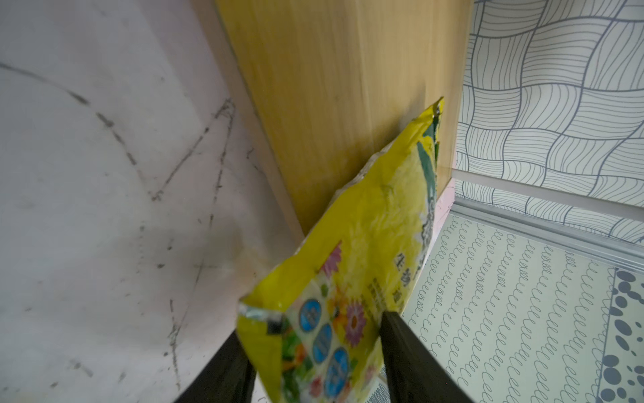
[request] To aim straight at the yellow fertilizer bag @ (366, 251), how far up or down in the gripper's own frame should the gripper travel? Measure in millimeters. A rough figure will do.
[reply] 31 mm up in the tool frame.
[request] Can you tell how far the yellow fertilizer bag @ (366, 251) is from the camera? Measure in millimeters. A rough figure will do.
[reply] Depth: 87 mm.
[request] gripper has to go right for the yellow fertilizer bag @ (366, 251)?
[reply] Yes.
